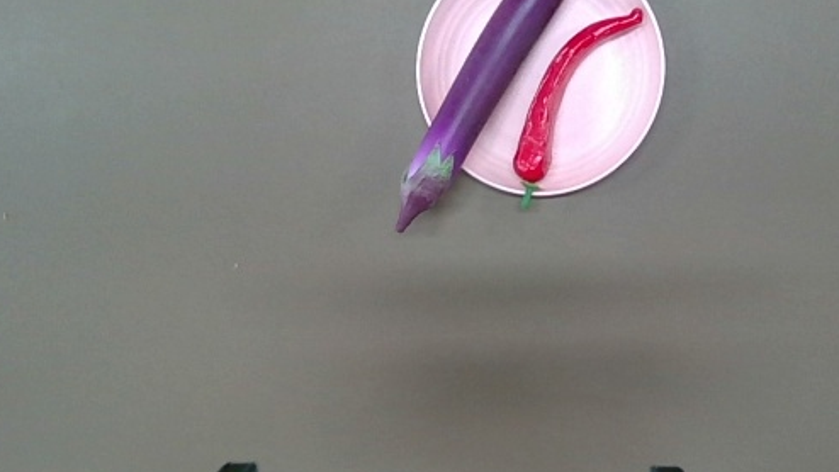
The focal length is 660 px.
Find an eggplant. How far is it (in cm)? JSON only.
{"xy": [529, 7], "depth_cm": 49.7}
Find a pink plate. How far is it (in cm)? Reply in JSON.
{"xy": [615, 89], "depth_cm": 52.8}
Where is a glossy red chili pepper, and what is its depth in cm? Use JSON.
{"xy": [535, 140], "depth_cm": 51.8}
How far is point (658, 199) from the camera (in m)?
0.548
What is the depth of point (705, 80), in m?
0.531
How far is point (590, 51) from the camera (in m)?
0.524
